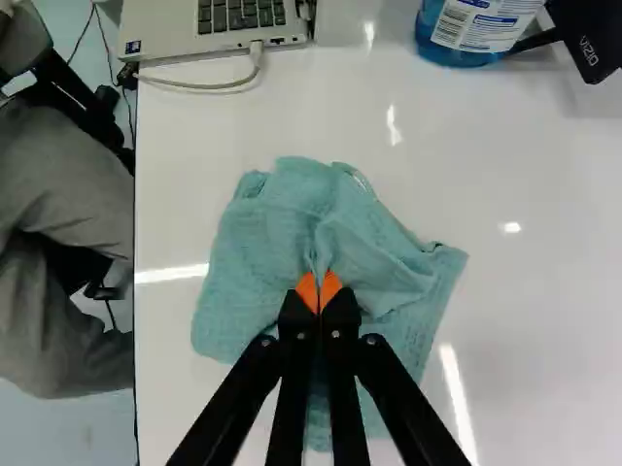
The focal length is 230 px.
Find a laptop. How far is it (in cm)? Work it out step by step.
Position in the image: (161, 30)
Opposite edges: (120, 32), (314, 32)
Apparent span = 314 - 120 = 194 px
Physical span ≈ 22.2 cm
Distance from the camera = focal length × physical span / apparent span = 230 × 22.2 / 194 = 26.3 cm
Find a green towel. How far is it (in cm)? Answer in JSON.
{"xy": [261, 223], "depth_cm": 18.3}
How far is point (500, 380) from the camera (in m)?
0.20
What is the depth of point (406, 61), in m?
0.27
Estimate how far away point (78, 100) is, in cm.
53.5
